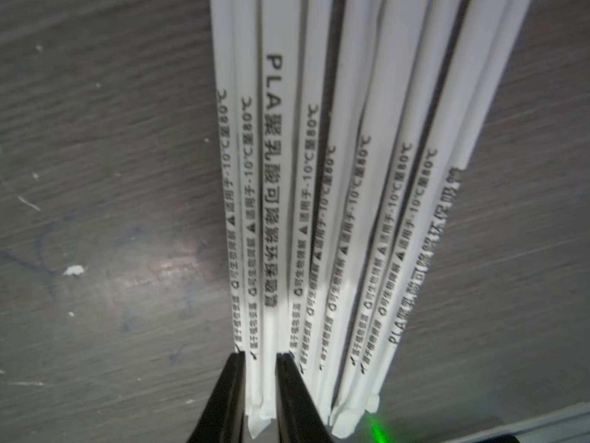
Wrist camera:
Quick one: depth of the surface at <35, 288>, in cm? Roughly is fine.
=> 10 cm
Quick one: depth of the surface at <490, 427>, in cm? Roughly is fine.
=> 20 cm
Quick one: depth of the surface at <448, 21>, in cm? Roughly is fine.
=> 9 cm
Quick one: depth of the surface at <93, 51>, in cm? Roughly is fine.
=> 7 cm
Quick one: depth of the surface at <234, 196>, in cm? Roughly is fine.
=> 9 cm
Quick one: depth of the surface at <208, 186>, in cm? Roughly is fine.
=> 9 cm
